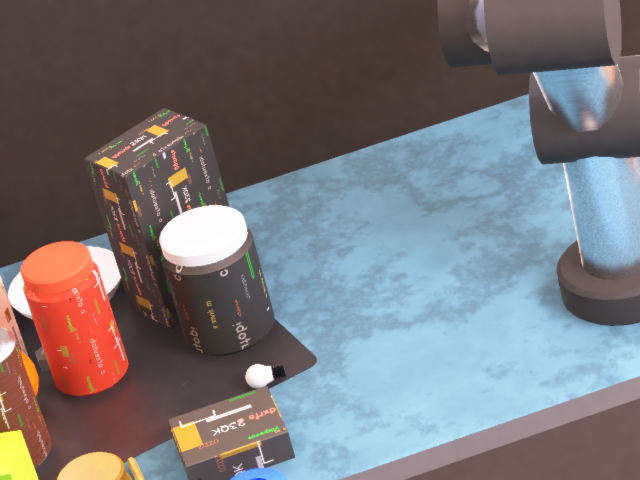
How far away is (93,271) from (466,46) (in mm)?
411

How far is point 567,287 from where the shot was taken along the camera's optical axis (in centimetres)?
210.7

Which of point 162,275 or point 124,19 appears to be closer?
point 162,275

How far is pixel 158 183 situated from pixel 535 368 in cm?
38.0

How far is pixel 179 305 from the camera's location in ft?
7.12

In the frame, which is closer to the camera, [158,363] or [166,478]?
[166,478]

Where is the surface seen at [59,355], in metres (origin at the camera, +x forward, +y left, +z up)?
(2.152, 0.231, -0.102)

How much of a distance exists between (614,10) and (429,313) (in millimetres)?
401

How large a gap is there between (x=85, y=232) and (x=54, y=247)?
0.49 m

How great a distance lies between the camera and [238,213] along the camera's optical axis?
2.16 m

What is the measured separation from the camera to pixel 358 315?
219.6 centimetres

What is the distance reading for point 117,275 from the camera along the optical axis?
2294 millimetres

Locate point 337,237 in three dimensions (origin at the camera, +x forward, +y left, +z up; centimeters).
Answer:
(231.0, -1.7, 0.2)

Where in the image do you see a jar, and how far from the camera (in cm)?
(216, 280), 213.6 cm

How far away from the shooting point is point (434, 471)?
1.42 meters

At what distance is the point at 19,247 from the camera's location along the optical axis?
2.63 m

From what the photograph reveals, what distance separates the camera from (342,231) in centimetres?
231.7

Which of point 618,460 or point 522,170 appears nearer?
point 618,460
